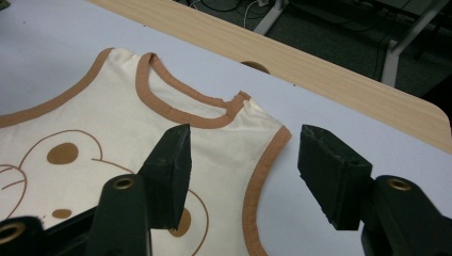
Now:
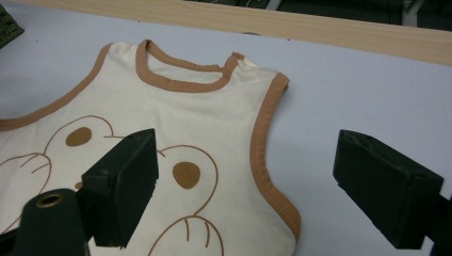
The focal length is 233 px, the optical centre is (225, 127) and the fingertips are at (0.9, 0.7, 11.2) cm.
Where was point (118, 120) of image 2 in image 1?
[110, 141]
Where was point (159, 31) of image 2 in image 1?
[164, 42]
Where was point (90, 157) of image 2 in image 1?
[73, 181]
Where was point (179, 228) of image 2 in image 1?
out of view
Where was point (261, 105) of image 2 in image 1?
[261, 156]
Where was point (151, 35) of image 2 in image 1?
[155, 46]
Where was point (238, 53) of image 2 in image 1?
[245, 93]
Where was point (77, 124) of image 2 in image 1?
[62, 137]
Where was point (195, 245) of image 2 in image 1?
out of view
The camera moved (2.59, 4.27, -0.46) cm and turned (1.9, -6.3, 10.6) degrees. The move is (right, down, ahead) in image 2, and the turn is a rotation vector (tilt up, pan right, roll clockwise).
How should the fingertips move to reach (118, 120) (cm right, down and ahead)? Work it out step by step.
Match in image 1: (110, 141)
Lens distortion: small
Corrected for the turn = (110, 141) rotated by (-1.9, 6.3, -10.6) degrees = (145, 166)
Disparity in y = 166 - 120 = 46 px
Pixels from centre = 166 - 127 = 39 px
Depth = (focal length * move down - pixels from centre * move ahead) / disparity = (233 * 4.27 - 39 * (-0.46)) / 46 = (994.91 - (-17.94)) / 46 = 1012.85 / 46 = 22.0 cm
Right of the camera = (x - centre x) * depth / focal length = (118 - 225) * 22.0 / 233 = -10.1 cm
Down from the camera = (y - centre y) * depth / focal length = (120 - 127) * 22.0 / 233 = -0.7 cm
From the fingertips = (right, down, depth) - fingertips = (-10.1, -0.7, 22.0) - (0.9, 0.7, 11.2) = (-11.0, -1.4, 10.8) cm
Between the fingers? no
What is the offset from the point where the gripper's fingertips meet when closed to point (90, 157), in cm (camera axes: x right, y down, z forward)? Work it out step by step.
Match in image 1: (73, 181)
Lens distortion: small
Corrected for the turn = (73, 181) rotated by (-1.9, 6.3, -10.6) degrees = (118, 209)
Disparity in y = 209 - 157 = 52 px
Pixels from centre = 209 - 127 = 82 px
Depth = (focal length * move down - pixels from centre * move ahead) / disparity = (233 * 4.27 - 82 * (-0.46)) / 52 = (994.91 - (-37.72)) / 52 = 1032.63 / 52 = 19.9 cm
Right of the camera = (x - centre x) * depth / focal length = (90 - 225) * 19.9 / 233 = -11.5 cm
Down from the camera = (y - centre y) * depth / focal length = (157 - 127) * 19.9 / 233 = 2.6 cm
From the fingertips = (right, down, depth) - fingertips = (-11.5, 2.6, 19.9) - (0.9, 0.7, 11.2) = (-12.4, 1.9, 8.7) cm
Between the fingers? no
